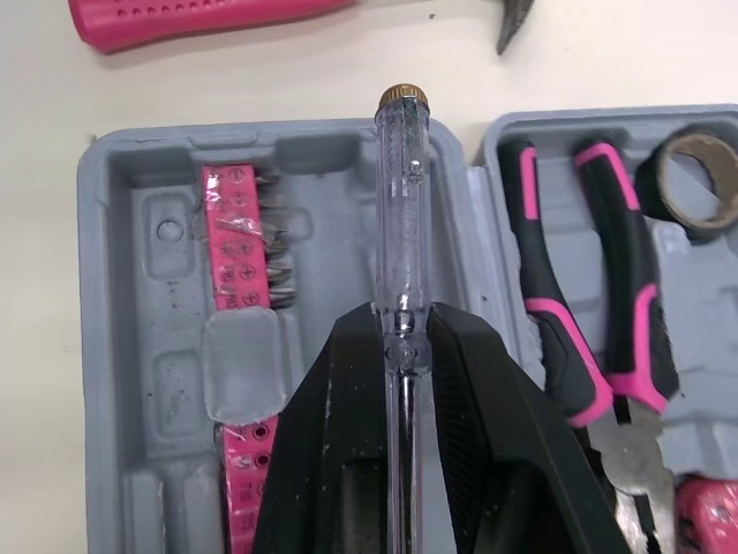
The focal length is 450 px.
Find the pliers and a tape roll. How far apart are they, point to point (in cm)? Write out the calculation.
Pliers: at (618, 401), depth ≈ 14.9 cm
Tape roll: at (713, 152), depth ≈ 17.5 cm
Offset in the image plane ≈ 10.4 cm
Depth offset = 17.5 - 14.9 = 2.6 cm
Straight-line distance = √(offset in the image plane² + depth offset²) = √(10.4² + 2.6²) = 10.7 cm
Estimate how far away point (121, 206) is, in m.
0.137
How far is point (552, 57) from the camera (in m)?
0.184
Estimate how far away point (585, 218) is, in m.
0.165
